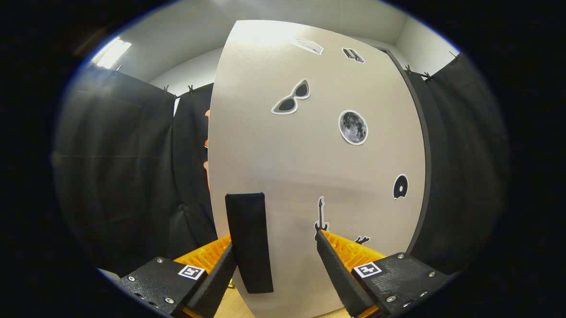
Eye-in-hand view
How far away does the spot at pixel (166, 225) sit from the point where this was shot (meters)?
0.714 m.

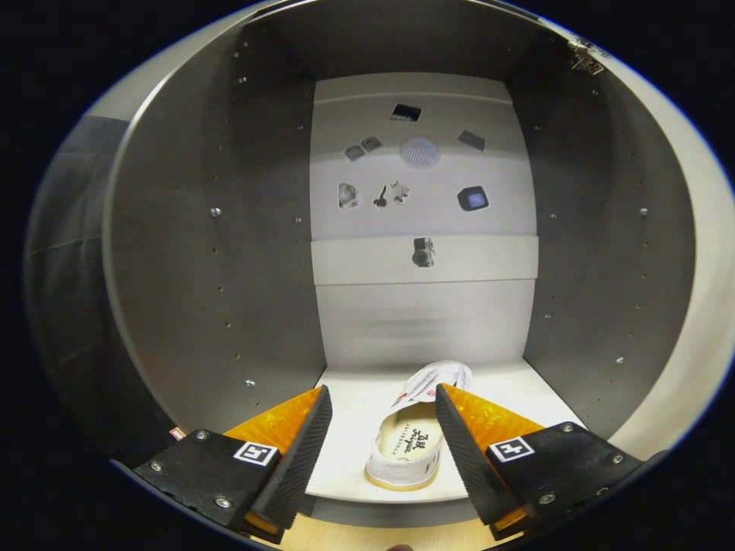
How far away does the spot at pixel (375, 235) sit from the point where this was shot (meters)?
0.355 m.

